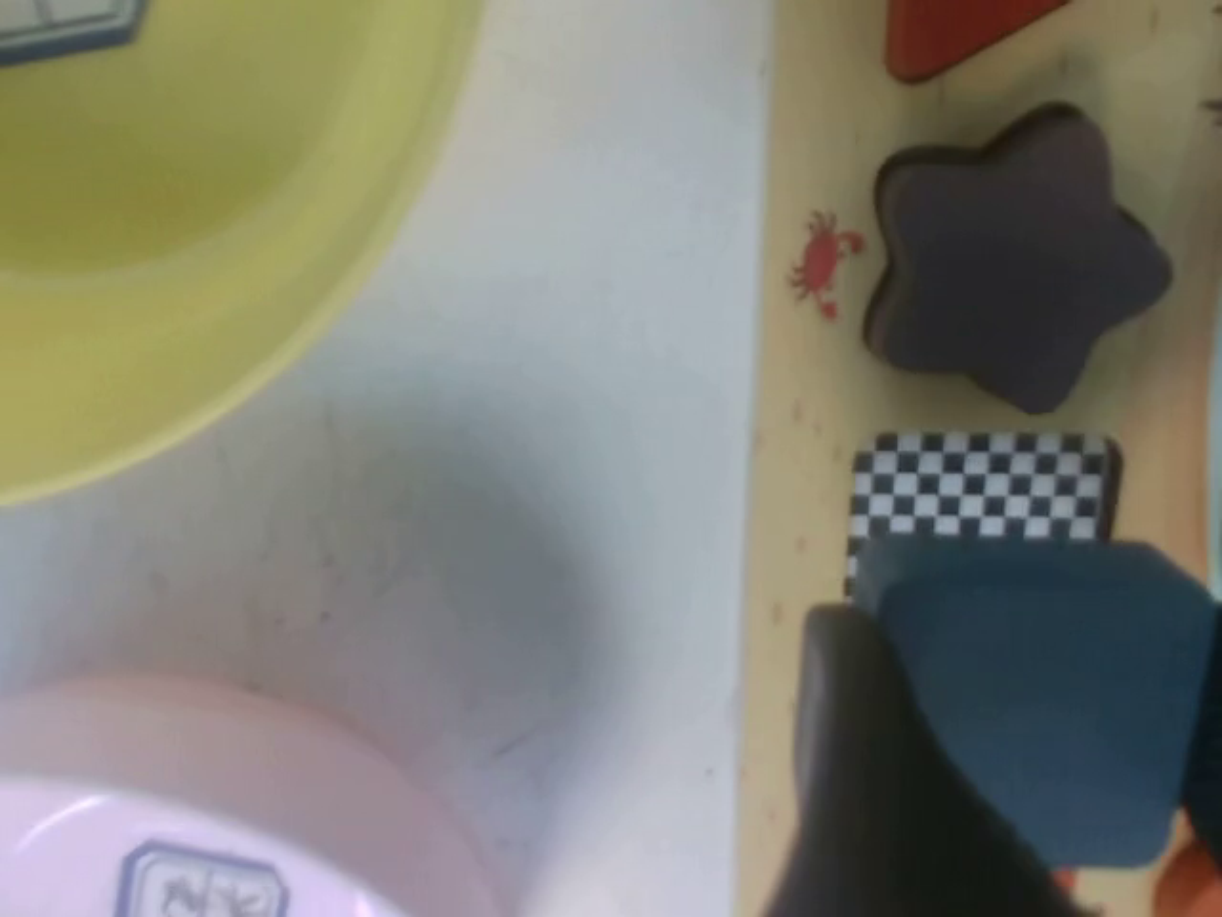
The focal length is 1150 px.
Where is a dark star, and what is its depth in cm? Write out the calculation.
Pixel: (1012, 258)
Edges: (934, 145), (1068, 394)
Apparent size = sqrt((1068 - 934)^2 + (394 - 145)^2) = 283 px
Actual size ≈ 3.6 cm
Depth = focal length * actual size / apparent size = 1150 * 3.6 / 283 = 14.6 cm
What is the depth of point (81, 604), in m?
0.17
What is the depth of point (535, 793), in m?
0.18
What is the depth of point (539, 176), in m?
0.15
